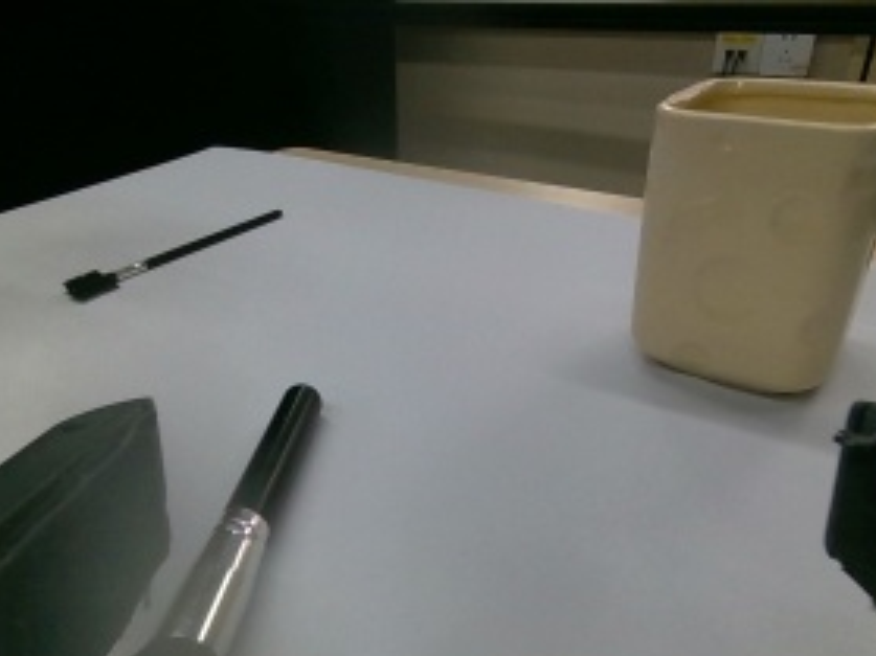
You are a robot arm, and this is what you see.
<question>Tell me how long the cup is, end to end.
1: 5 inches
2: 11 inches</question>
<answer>1</answer>
